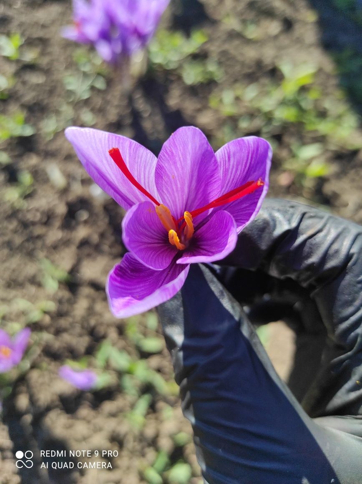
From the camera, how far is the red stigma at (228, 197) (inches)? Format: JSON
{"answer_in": 6.0}
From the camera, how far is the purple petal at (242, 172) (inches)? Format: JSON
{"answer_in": 6.0}
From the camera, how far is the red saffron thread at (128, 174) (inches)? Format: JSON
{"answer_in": 5.9}
